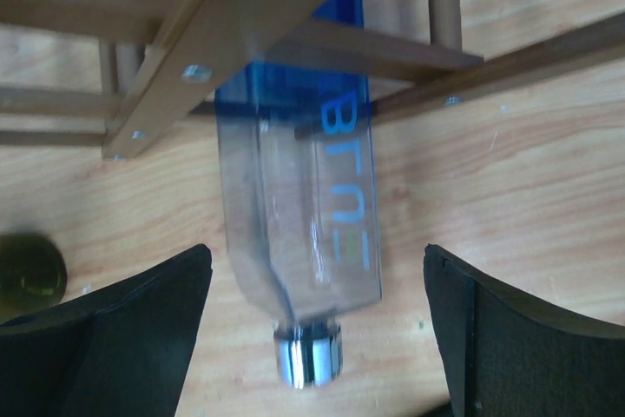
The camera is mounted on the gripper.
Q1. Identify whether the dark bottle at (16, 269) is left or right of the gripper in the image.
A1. Left, judging by the image.

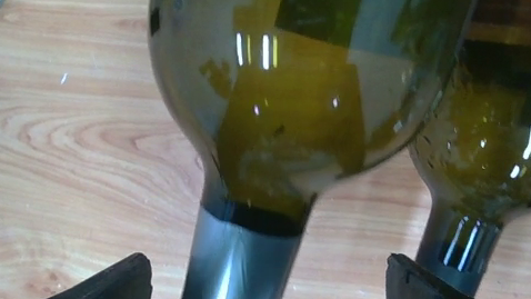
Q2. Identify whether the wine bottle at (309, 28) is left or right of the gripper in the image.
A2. Right, judging by the image.

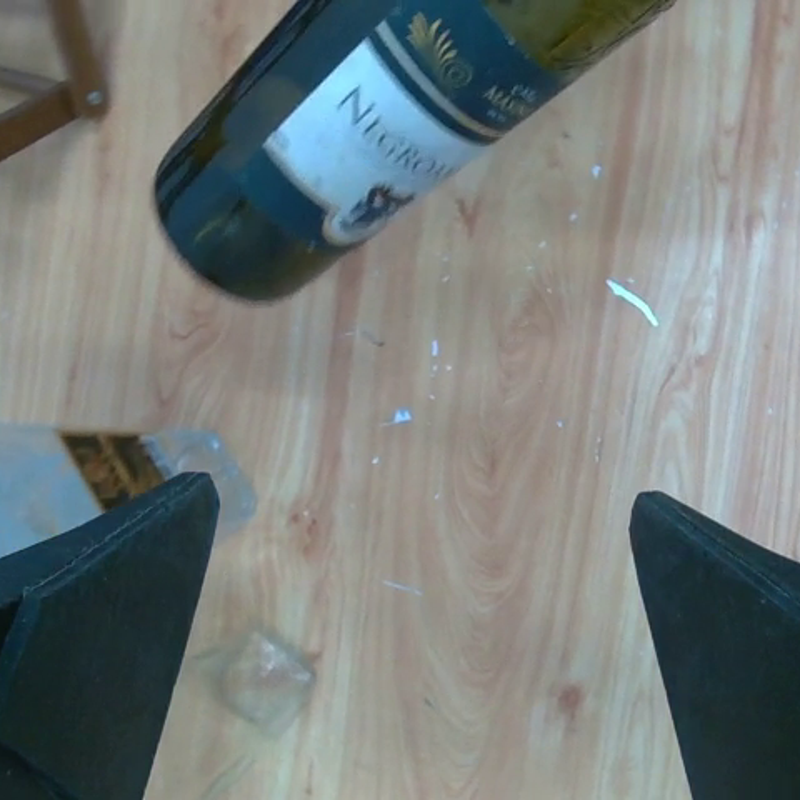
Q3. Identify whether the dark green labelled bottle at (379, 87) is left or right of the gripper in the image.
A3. Left, judging by the image.

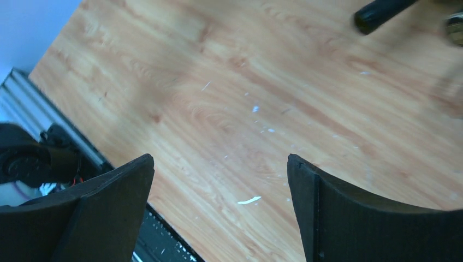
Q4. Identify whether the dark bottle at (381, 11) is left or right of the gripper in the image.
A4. Right, judging by the image.

